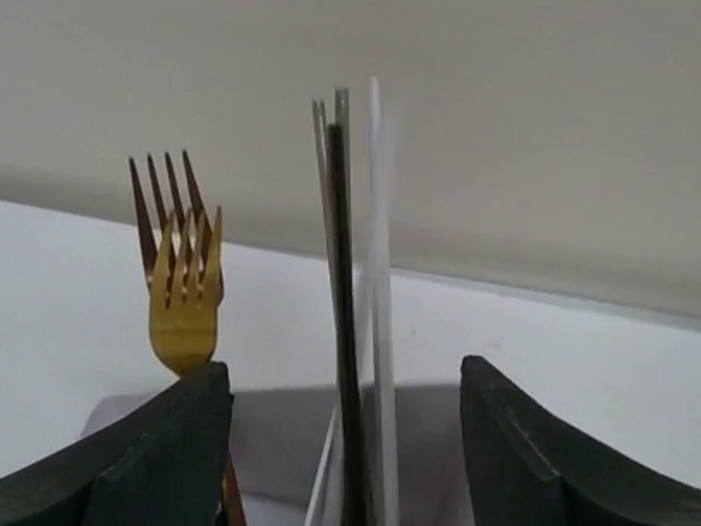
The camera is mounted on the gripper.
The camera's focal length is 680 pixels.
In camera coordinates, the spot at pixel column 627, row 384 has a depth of 357 millimeters.
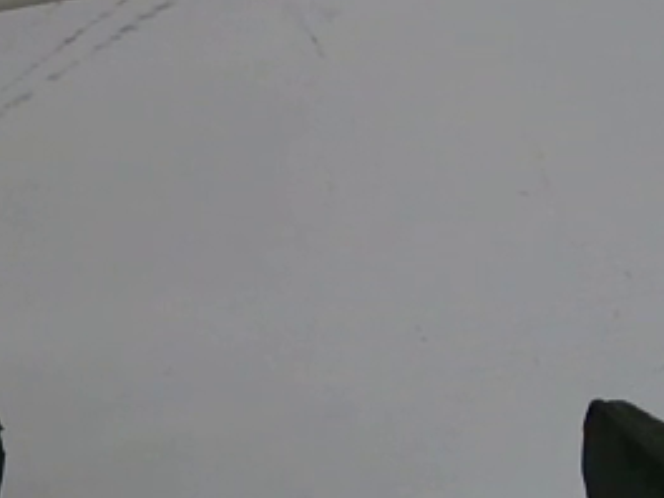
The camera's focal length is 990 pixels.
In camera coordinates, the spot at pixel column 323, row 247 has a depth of 421 millimeters.
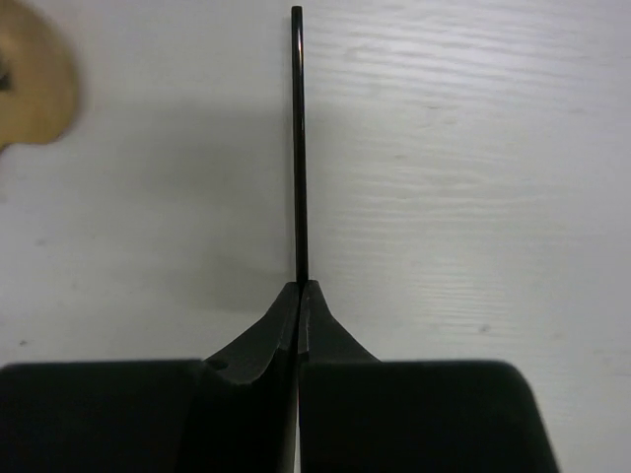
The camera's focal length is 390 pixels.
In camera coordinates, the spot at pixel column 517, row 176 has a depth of 145 millimeters.
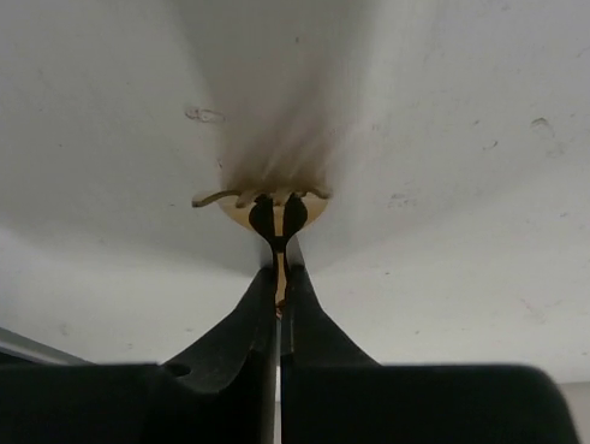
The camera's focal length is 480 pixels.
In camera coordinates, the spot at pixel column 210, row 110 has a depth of 78 millimeters.
